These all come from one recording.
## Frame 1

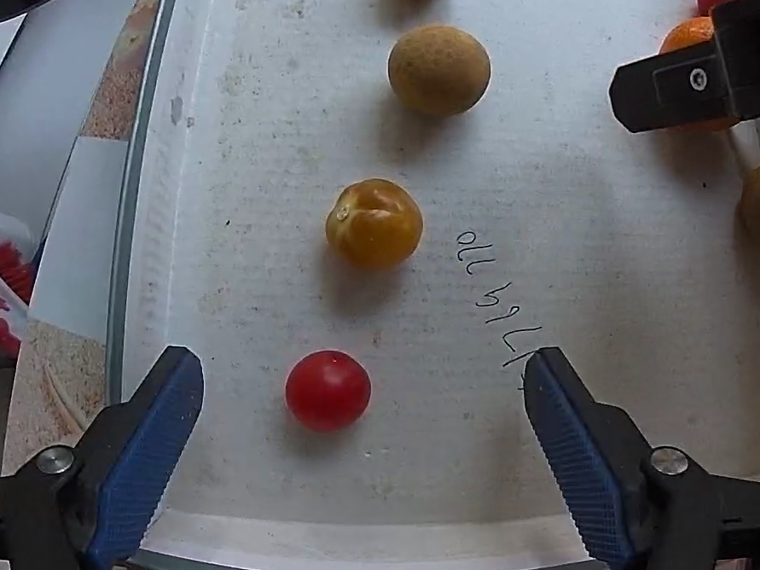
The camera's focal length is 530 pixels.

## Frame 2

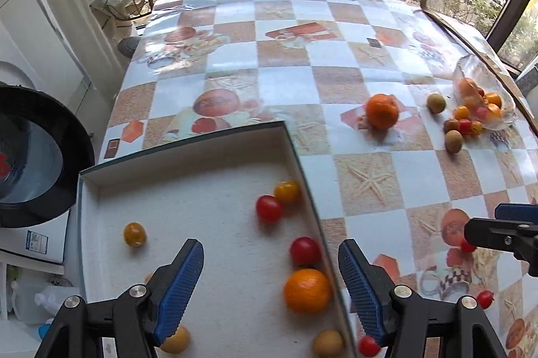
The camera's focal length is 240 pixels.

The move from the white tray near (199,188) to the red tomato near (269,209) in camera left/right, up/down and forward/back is 6.3 centimetres right, 1.6 centimetres down and 2.4 centimetres back.
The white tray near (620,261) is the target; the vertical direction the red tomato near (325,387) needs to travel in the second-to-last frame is up.
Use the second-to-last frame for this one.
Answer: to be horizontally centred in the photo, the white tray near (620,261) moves left.
